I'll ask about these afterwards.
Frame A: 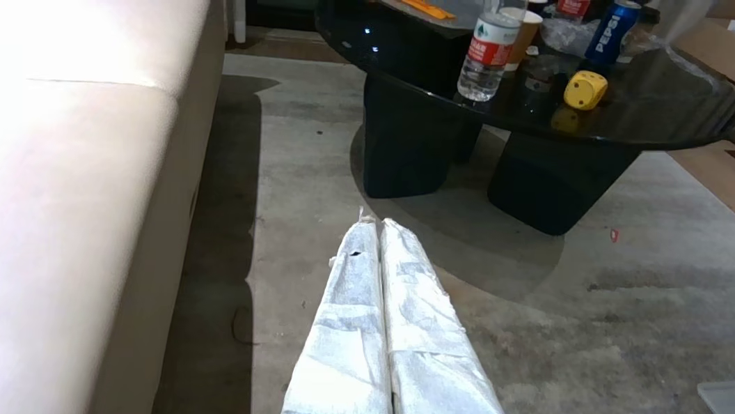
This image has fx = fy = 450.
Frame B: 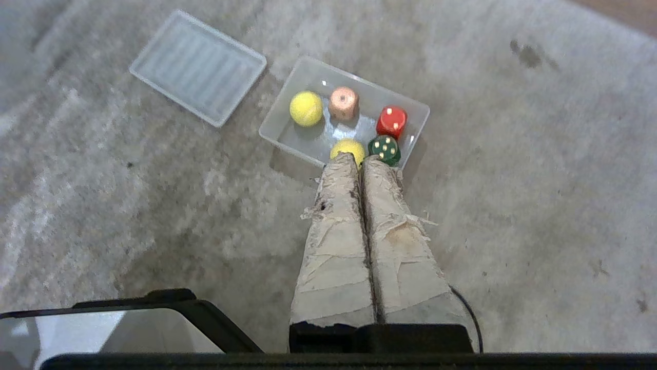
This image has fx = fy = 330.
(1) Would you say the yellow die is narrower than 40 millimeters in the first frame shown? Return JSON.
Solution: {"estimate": false}
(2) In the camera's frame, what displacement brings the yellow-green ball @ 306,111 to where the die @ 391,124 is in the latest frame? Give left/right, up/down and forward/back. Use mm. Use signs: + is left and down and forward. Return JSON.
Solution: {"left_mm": -156, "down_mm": 27, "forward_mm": -19}
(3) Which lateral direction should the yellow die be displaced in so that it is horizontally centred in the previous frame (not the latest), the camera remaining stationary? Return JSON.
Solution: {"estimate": "left"}
